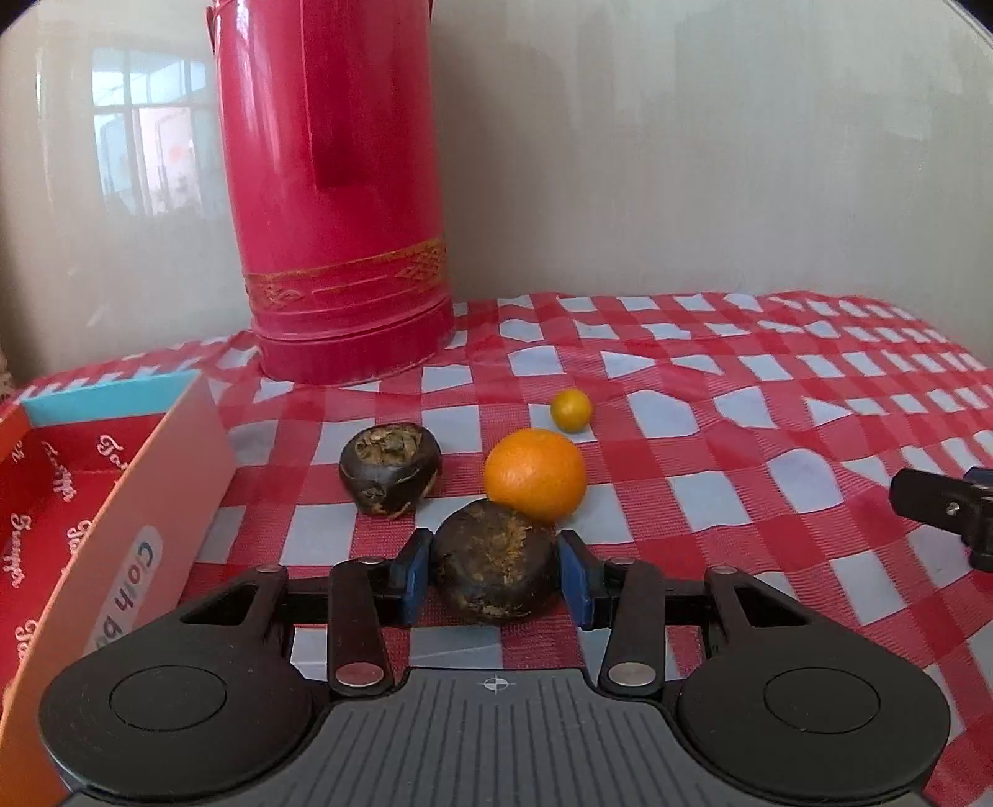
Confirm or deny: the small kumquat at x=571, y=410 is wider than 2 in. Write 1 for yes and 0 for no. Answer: 0
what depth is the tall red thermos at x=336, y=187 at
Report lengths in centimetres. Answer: Approximately 21.7 cm.
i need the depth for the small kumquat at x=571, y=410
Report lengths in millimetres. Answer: It's 225 mm away.
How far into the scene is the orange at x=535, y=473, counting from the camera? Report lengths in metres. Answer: Maybe 0.163 m.
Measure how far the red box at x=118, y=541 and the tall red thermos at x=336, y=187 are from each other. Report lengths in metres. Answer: I get 0.202 m.
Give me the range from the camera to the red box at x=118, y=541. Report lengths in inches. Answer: Close to 4.5 in.
